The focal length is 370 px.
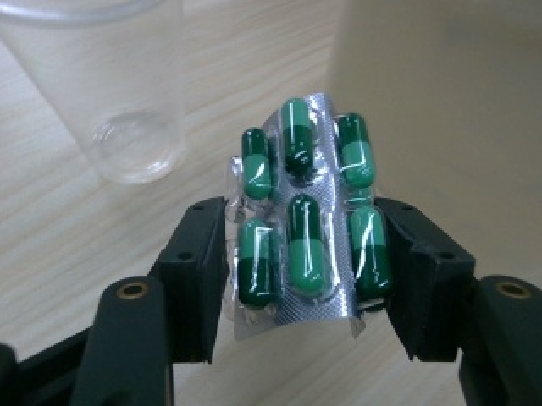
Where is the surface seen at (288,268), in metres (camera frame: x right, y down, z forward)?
(0.004, 0.014, 0.081)

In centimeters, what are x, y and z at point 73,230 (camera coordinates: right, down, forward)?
(-8.8, 1.2, 16.3)

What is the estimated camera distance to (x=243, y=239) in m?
0.084

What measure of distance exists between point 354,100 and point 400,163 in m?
0.037

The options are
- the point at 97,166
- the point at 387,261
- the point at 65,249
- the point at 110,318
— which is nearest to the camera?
the point at 110,318

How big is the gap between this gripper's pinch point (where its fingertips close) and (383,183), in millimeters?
89

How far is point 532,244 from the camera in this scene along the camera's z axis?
140 millimetres

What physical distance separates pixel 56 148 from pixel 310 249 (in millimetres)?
161

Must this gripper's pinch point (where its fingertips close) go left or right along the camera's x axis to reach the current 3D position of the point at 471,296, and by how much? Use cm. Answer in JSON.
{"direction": "right", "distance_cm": 2.9}

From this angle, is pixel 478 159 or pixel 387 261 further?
pixel 478 159

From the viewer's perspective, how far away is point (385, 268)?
82 mm

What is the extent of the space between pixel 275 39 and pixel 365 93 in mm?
104

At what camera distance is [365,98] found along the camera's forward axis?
16.9cm

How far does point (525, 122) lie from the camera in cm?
11.4

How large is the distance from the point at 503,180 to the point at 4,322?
0.195m

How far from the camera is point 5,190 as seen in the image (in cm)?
16.9

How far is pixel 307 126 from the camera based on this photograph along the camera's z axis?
9.8 cm

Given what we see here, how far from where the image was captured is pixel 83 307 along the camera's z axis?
14.7cm

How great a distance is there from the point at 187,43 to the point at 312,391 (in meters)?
0.209

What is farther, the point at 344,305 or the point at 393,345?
the point at 393,345

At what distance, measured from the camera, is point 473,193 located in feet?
0.477

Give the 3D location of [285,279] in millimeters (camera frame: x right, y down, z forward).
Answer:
(3, 17, 82)

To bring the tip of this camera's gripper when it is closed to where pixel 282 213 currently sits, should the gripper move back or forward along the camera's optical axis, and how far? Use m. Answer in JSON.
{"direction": "back", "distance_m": 0.022}

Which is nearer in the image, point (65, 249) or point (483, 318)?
point (483, 318)

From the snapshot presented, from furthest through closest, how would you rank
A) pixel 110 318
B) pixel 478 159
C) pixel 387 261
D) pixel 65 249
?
pixel 65 249 → pixel 478 159 → pixel 387 261 → pixel 110 318

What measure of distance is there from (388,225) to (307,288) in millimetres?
27

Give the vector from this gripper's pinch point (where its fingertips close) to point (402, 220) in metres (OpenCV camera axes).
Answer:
(0.022, -0.003, -0.026)
